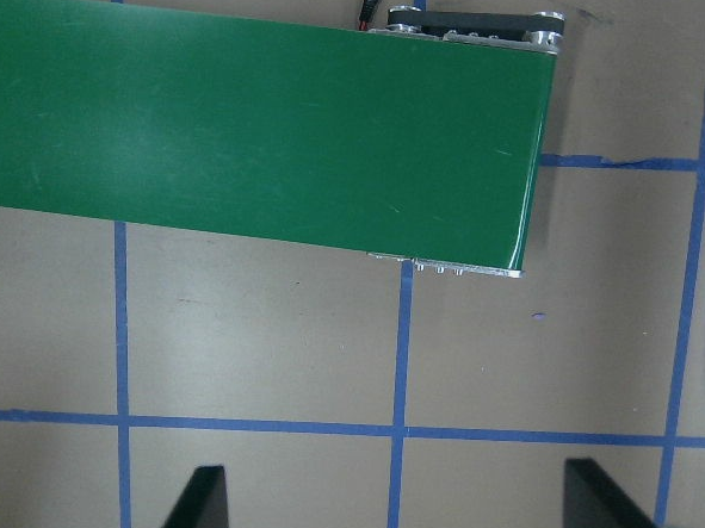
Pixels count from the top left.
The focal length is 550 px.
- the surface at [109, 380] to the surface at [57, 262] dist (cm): 11
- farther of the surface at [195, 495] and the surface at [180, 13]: surface at [180, 13]
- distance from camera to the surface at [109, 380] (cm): 49
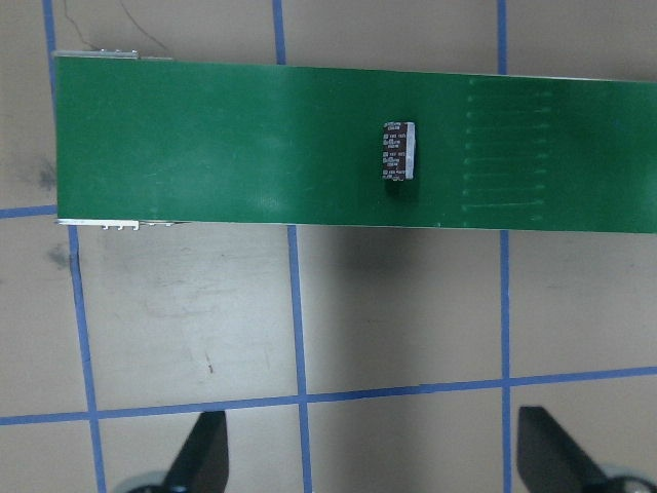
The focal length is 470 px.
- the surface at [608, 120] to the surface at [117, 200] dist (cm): 49
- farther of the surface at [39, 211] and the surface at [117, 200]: surface at [39, 211]
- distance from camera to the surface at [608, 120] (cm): 47
